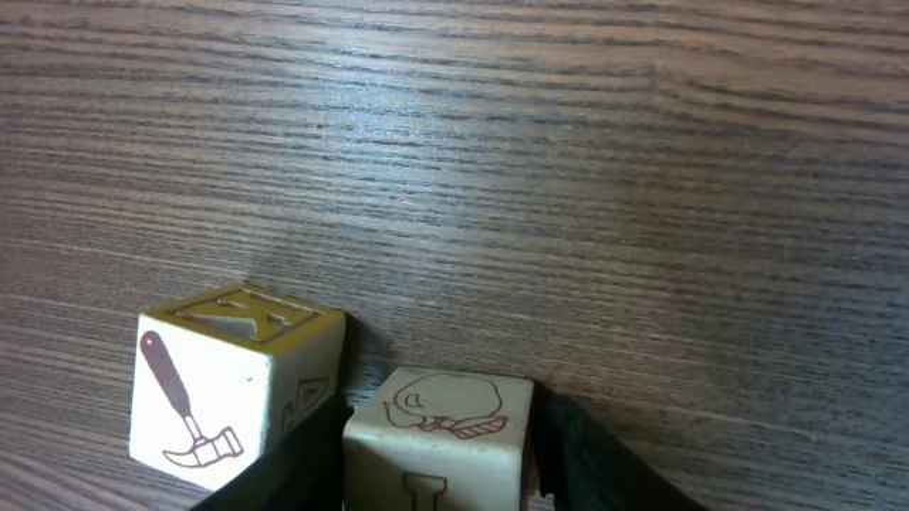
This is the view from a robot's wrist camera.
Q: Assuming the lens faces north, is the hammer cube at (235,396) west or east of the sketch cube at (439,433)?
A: west
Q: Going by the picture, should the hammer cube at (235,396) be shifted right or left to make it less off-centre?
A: right
